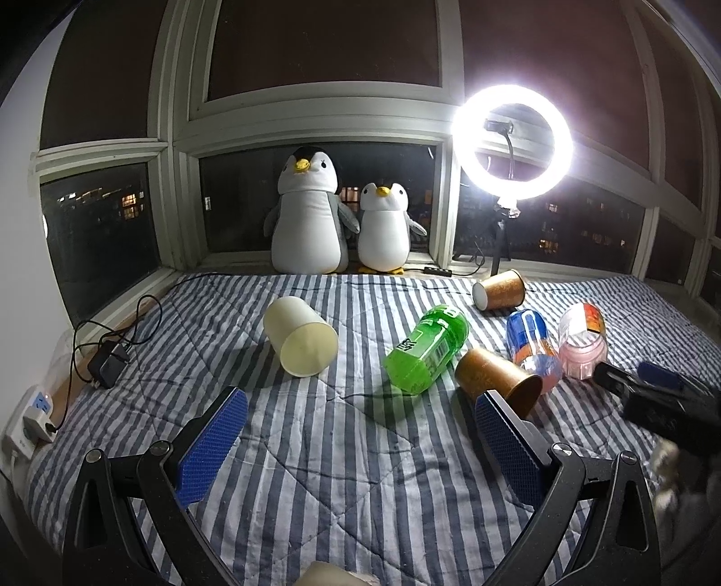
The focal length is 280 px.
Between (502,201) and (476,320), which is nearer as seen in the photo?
(476,320)

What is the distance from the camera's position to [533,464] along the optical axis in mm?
63

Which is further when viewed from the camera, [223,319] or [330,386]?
[223,319]

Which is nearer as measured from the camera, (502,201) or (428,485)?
(428,485)

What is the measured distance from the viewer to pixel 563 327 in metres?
0.339

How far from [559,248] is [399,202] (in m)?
0.585

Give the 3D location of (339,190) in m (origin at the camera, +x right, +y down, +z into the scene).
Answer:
(-0.055, -0.295, 0.666)

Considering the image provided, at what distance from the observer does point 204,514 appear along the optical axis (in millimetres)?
160

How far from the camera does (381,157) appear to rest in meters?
0.631

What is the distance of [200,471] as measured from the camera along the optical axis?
0.220 ft

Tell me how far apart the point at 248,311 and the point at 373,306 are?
0.742 ft

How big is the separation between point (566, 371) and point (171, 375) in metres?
0.564

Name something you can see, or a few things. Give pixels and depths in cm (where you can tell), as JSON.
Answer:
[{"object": "green bottle", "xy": [427, 348], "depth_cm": 29.8}, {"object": "ring light", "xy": [513, 143]}, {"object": "cream paper cup", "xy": [301, 343], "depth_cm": 31.2}]

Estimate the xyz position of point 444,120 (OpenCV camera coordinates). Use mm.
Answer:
(192, -432, 520)

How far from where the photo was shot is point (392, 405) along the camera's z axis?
0.297m

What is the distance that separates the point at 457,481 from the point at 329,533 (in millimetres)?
122

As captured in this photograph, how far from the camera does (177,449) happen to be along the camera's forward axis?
6.4 cm

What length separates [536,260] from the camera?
0.753m
